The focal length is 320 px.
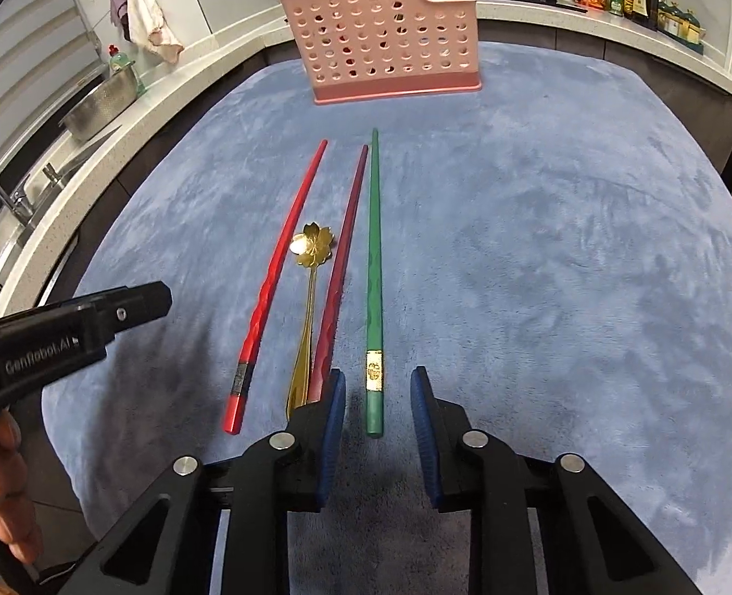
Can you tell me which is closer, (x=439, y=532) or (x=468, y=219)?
(x=439, y=532)

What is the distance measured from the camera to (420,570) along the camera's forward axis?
9.6 centimetres

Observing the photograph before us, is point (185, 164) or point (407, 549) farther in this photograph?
point (185, 164)

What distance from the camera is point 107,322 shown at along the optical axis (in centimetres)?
10.2

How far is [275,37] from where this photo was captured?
0.56 m

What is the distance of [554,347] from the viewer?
133 mm

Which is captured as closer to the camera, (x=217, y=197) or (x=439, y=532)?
(x=439, y=532)

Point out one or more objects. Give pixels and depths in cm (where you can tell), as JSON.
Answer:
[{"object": "dark red chopstick", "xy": [343, 257], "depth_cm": 18.5}, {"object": "blue cloth", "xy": [558, 261], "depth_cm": 15.5}, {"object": "gold flower-shaped spoon", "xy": [312, 246], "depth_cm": 18.4}, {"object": "pink perforated holder", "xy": [382, 37], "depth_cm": 23.3}, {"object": "hanging towel", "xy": [148, 17]}, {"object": "green chopstick", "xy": [374, 261], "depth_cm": 18.1}]

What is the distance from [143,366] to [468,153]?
282 millimetres

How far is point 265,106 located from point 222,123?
68 mm

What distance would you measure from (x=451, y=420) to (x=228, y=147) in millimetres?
354

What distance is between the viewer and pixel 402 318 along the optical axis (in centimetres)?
16.0

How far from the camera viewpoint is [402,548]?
0.341 ft

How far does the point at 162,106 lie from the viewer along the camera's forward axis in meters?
0.39

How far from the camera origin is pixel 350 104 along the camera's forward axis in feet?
0.98

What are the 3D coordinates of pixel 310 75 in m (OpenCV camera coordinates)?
(-0.063, -0.240, 0.287)

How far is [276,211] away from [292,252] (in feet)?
0.15

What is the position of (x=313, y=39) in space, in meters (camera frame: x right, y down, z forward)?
(-0.055, -0.257, 0.243)
